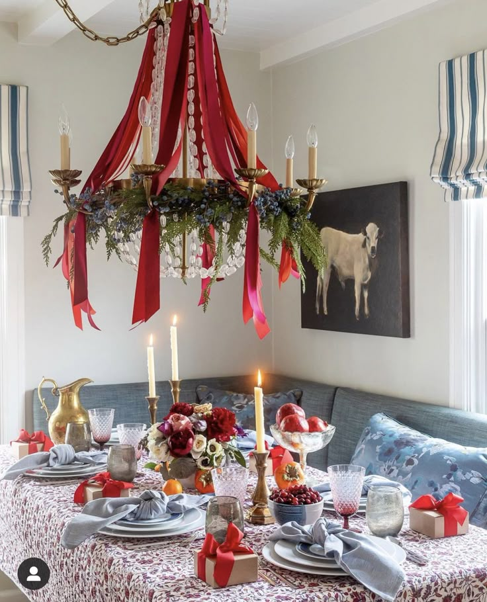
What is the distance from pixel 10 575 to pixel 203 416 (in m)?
0.93

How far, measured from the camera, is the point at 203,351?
4.42m

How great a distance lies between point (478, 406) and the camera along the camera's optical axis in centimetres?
322

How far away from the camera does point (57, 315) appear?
158 inches

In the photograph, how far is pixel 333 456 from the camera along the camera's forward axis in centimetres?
360

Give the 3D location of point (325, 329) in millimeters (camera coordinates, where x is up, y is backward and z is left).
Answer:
(-148, -4008, -422)

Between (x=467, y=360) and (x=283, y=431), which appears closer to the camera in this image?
(x=283, y=431)

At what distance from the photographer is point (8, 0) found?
11.7 feet

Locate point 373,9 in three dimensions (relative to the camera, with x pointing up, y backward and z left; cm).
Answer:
(132, -354, -59)

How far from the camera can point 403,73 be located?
11.6 feet

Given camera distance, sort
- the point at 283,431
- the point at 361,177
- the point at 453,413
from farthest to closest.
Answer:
the point at 361,177
the point at 453,413
the point at 283,431

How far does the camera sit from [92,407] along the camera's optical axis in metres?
3.90

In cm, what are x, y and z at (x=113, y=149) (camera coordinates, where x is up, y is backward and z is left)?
(44, -226, 38)

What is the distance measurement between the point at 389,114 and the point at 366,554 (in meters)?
2.48

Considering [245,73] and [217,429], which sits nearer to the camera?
[217,429]

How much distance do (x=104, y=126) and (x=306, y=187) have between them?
2.33 metres

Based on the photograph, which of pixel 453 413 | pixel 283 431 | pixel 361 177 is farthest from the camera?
pixel 361 177

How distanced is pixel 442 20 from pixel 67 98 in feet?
6.22

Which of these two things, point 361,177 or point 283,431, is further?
point 361,177

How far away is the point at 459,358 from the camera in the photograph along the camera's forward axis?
3.28 metres

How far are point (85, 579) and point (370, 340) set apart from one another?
2.20 m

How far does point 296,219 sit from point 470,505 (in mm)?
1193

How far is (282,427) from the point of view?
2230 mm
